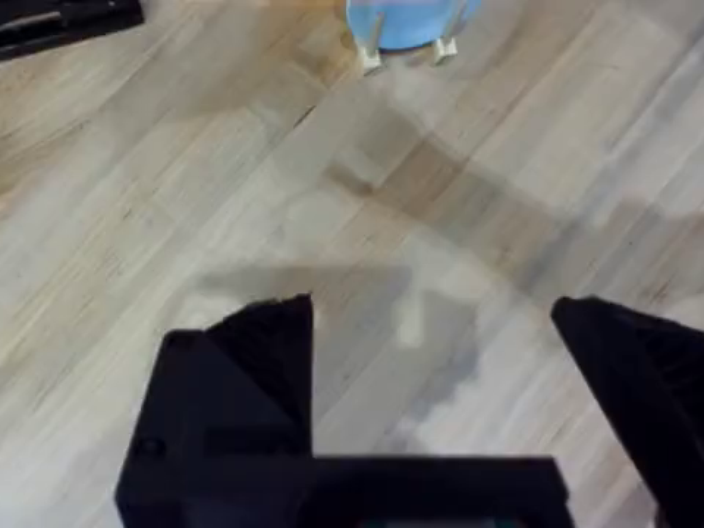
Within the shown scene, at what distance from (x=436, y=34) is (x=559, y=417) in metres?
0.341

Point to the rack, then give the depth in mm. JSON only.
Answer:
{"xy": [404, 27], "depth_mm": 452}

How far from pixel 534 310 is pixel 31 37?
0.490 metres

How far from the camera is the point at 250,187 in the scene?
0.457 m

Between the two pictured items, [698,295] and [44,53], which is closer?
[44,53]

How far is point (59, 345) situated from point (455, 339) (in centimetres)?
33.0

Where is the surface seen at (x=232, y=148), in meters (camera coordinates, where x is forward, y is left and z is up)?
(0.460, 0.104, 0.100)

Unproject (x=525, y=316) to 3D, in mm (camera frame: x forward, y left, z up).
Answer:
(468, -148, -45)

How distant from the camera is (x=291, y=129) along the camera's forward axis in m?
0.467

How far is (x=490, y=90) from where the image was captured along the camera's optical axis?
0.491 meters

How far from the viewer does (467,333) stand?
18.15 inches

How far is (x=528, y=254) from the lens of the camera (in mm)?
475

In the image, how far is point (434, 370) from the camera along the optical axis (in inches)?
17.88

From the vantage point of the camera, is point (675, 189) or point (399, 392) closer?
point (399, 392)

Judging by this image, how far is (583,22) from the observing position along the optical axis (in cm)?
50.9

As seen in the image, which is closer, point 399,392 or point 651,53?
point 399,392

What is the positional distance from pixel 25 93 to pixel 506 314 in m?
0.457

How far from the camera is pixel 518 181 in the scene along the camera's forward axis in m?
0.483
